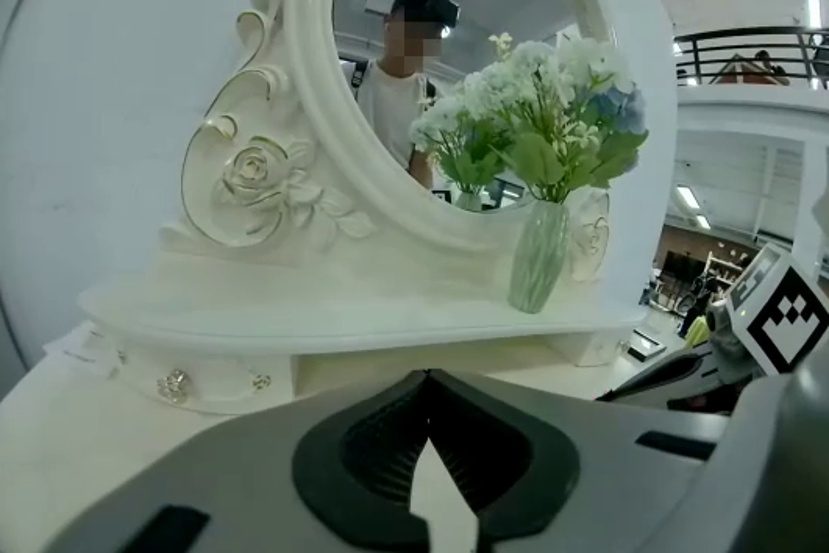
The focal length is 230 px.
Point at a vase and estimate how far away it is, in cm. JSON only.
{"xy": [539, 255], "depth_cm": 23.5}
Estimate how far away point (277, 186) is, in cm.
20.4
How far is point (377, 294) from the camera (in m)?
0.24
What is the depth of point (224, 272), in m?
0.20
